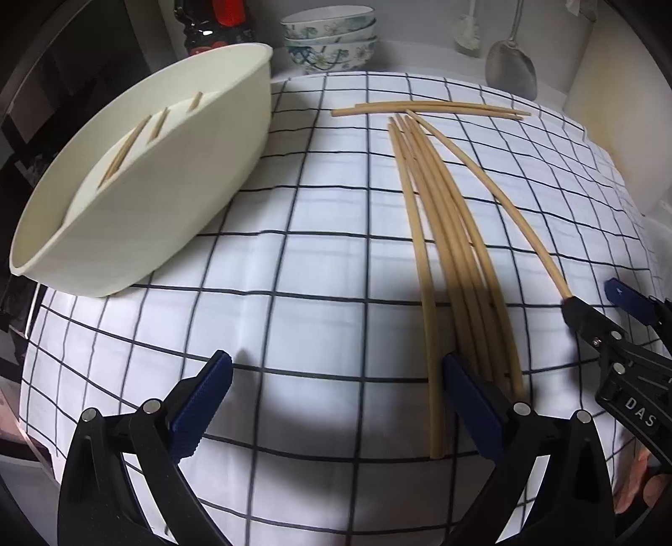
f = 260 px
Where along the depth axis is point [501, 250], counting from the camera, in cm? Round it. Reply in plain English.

From the viewpoint of this photo, point [501, 250] is 14 cm away.

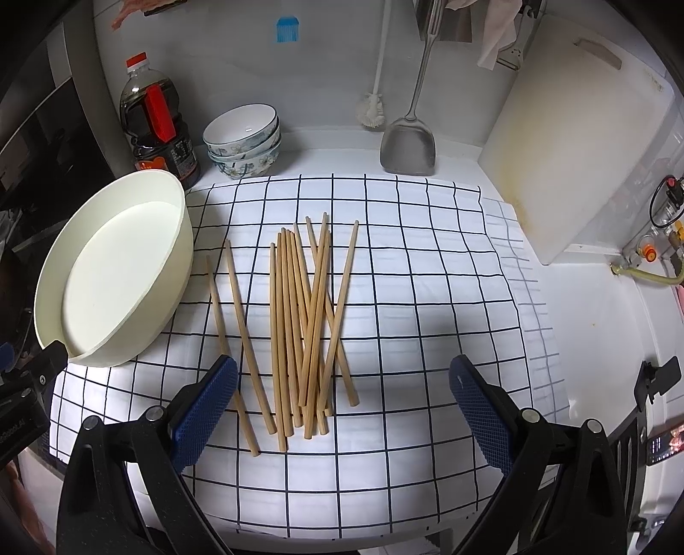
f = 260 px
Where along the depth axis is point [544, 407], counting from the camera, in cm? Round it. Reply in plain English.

From the viewpoint of this photo, point [544, 407] is 23 cm away.

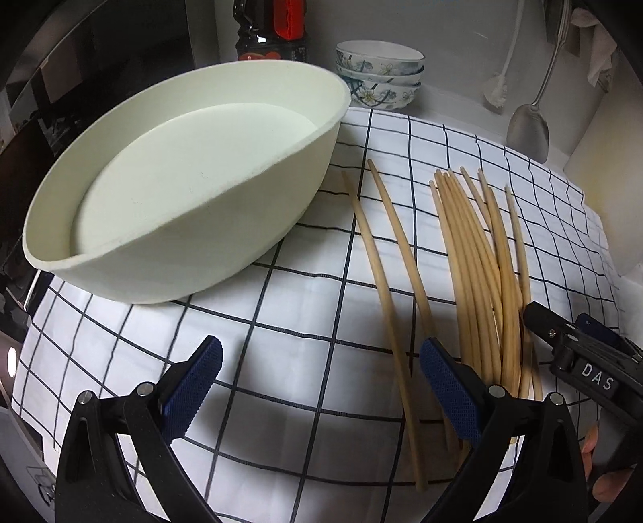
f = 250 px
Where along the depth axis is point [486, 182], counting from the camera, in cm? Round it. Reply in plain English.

From the viewpoint of this photo, point [486, 182] is 21 cm away.

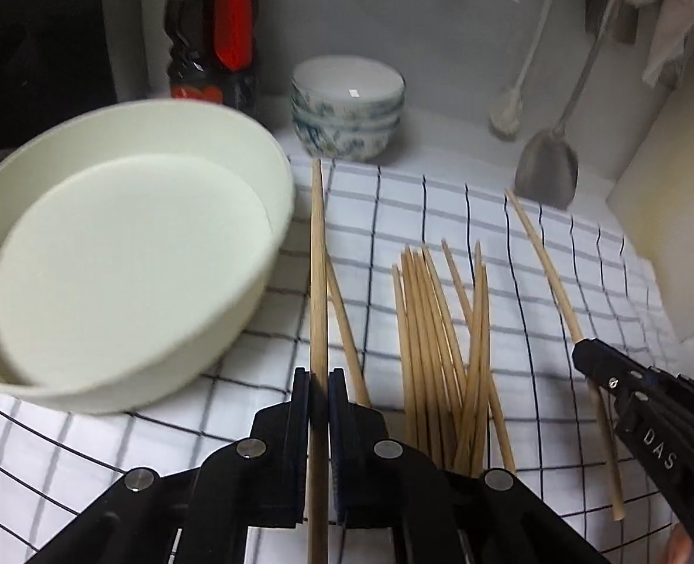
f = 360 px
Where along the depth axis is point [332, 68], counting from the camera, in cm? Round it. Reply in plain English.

From the viewpoint of this photo, point [332, 68] is 35 cm away.

